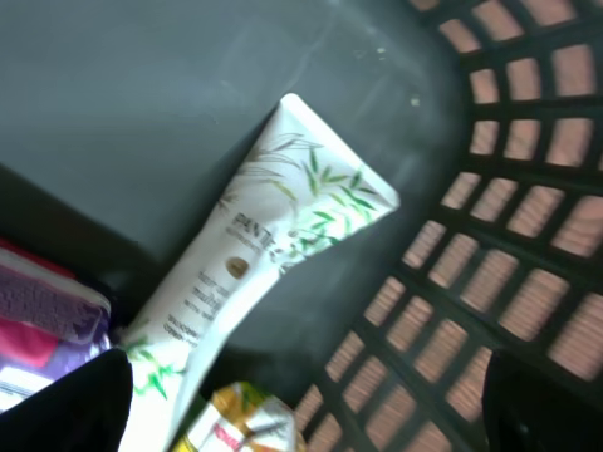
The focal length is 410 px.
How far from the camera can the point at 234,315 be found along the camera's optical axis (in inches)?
6.78

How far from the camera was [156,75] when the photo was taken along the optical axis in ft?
0.623

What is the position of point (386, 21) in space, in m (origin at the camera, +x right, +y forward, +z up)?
(0.042, 0.204, 0.102)

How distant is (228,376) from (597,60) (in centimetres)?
22.5

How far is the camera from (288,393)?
9.16 inches

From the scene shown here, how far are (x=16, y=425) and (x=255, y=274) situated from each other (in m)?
0.114

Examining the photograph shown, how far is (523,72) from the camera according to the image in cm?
17.8

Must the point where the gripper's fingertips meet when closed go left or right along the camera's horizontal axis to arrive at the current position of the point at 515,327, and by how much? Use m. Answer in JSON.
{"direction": "right", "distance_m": 0.081}

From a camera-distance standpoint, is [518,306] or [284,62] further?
[284,62]

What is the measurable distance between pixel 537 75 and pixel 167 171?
17.2 cm

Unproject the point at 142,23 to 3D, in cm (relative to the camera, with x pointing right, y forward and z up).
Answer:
(-7.2, 18.3, 9.2)

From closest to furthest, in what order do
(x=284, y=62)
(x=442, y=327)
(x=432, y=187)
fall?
(x=442, y=327) < (x=284, y=62) < (x=432, y=187)

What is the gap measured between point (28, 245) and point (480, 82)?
9.19 inches

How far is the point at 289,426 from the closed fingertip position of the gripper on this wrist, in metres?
0.117

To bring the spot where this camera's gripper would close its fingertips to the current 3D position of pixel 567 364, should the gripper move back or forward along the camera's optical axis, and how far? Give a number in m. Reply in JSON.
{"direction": "forward", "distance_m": 0.036}

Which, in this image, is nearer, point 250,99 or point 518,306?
point 518,306

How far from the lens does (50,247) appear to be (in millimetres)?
195

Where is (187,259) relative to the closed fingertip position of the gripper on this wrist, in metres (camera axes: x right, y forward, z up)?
(-0.047, 0.078, 0.020)

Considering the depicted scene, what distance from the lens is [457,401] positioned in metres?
0.155

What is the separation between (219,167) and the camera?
20.5cm

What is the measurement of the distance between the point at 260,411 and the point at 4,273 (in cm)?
12.4

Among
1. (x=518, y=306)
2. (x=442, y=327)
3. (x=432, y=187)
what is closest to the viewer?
(x=518, y=306)

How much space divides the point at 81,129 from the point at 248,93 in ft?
0.261

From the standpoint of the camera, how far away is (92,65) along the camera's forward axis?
18.2 centimetres

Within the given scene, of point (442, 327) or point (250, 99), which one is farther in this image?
point (250, 99)

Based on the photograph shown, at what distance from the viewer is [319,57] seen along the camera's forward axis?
20.4cm

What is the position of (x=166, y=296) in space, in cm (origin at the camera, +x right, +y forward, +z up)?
(-5.5, 16.6, -2.9)
